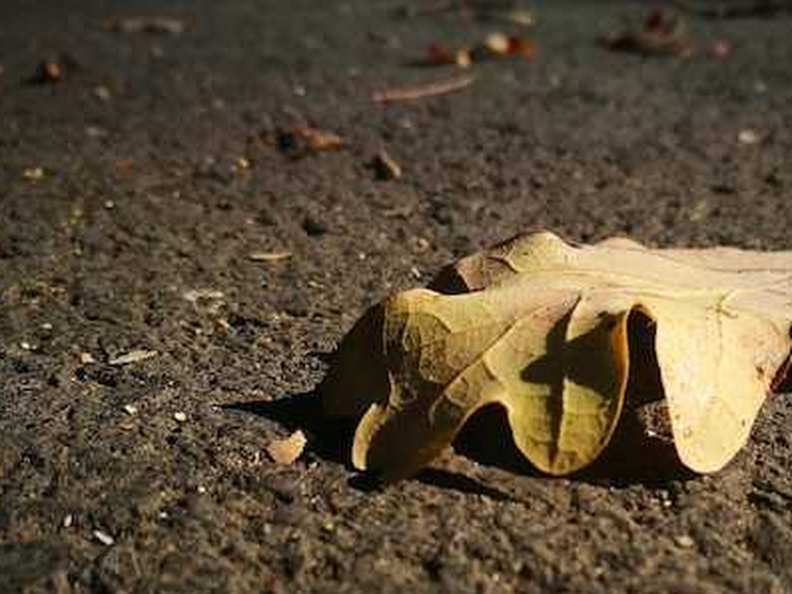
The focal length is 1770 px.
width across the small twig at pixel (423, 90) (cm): 0.4
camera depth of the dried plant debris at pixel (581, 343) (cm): 32.3
